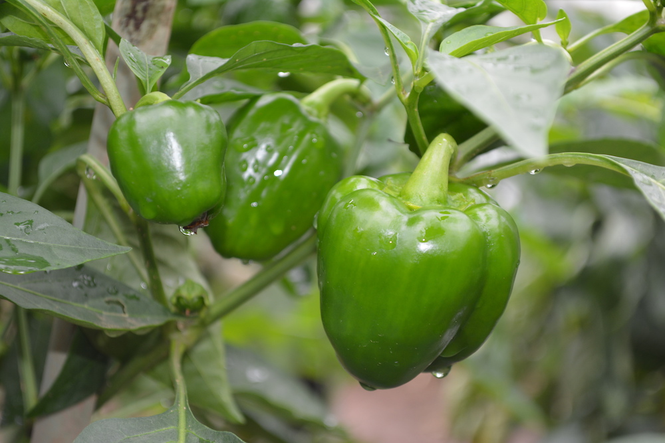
> Find the distance between the broad green leaf at column 276, row 62 and the camera. (in inches)
13.0 in
> the green bell pepper at column 411, row 268 how wide
(in inches)
3.2 in
> Can you estimate how wide the plant stem at column 538, row 165 actually is? (in inches)
0.2 in
